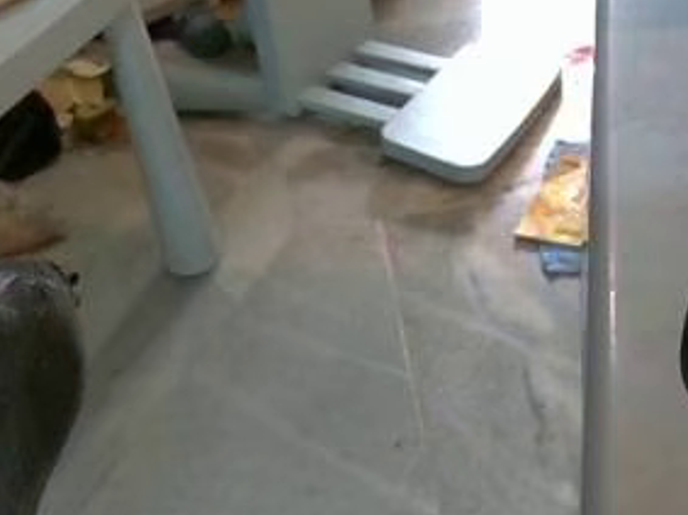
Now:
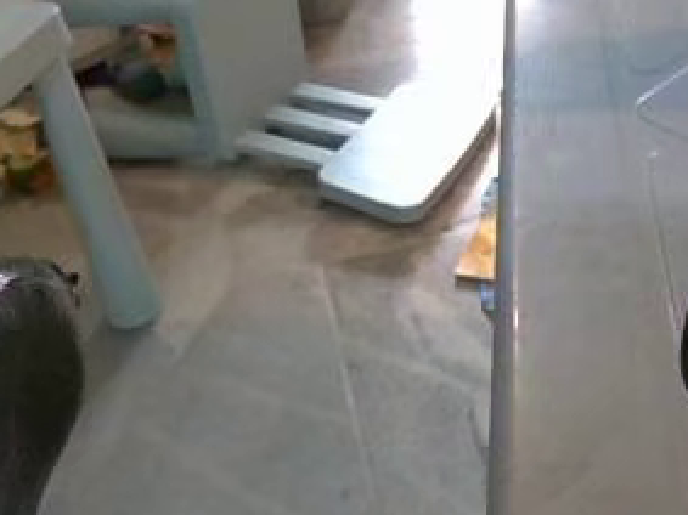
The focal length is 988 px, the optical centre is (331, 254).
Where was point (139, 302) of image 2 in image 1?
[200, 250]
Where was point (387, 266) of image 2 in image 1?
[447, 224]
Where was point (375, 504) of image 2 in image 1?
[428, 455]
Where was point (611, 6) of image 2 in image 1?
out of view
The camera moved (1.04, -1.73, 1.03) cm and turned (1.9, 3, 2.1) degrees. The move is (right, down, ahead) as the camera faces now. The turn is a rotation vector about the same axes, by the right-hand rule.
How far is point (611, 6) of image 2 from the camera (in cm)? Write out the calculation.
Match in image 1: out of view, so can't triangulate
Depth by eye ≈ 29.9 cm
